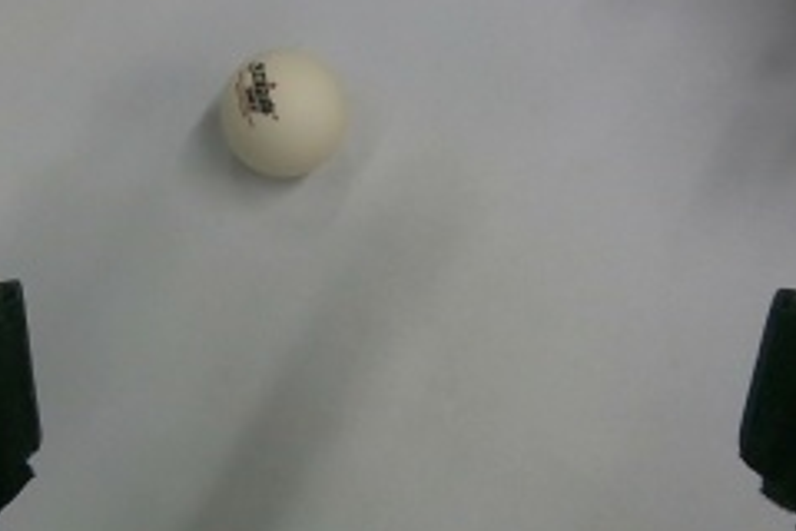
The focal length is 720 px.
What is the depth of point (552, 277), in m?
0.245
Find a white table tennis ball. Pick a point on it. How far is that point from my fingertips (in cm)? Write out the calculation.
Where the fingertips would meet: at (383, 333), depth ≈ 11.4 cm
White table tennis ball: at (280, 101), depth ≈ 21.3 cm
Forward = object depth - fingertip depth = 21.3 - 11.4 = 9.9 cm
Right of the fingertips ≈ -2.2 cm
Down from the fingertips ≈ -6.2 cm
Total distance = sqrt(forward^2 + right^2 + down^2) = sqrt(9.9^2 + (-2.2)^2 + (-6.2)^2) = 11.9 cm
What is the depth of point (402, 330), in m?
0.238
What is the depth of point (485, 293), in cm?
24.2
